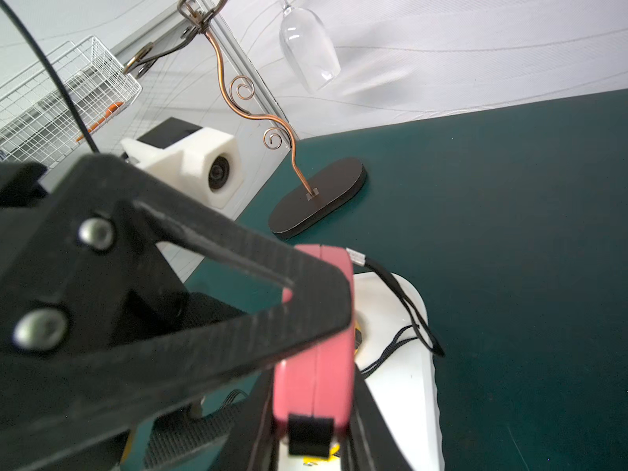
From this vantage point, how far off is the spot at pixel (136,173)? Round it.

~7 centimetres

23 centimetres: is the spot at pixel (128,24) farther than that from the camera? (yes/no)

Yes

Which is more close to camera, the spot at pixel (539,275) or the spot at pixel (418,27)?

The spot at pixel (539,275)

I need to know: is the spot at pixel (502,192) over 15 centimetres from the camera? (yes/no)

Yes

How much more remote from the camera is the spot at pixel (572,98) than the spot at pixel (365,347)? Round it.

~8 centimetres

